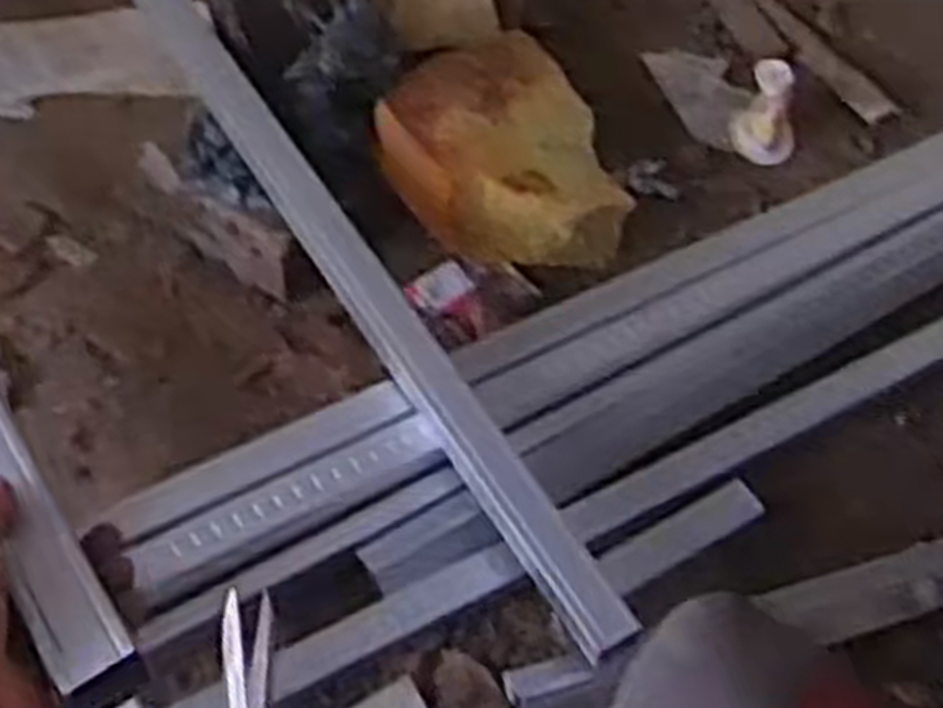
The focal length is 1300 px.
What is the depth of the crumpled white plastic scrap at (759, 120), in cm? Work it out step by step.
Edges: (762, 58), (762, 166)
Real span ~ 11.0 cm
Apparent span = 166 - 58 = 108 px
Depth = focal length * real span / apparent span = 1300 * 11.0 / 108 = 132.4 cm
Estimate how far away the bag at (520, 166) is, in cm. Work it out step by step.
Edges: (391, 188), (625, 190)
Real span ~ 22.3 cm
Apparent span = sqrt((625 - 391)**2 + (190 - 188)**2) = 234 px
Depth = focal length * real span / apparent span = 1300 * 22.3 / 234 = 123.9 cm
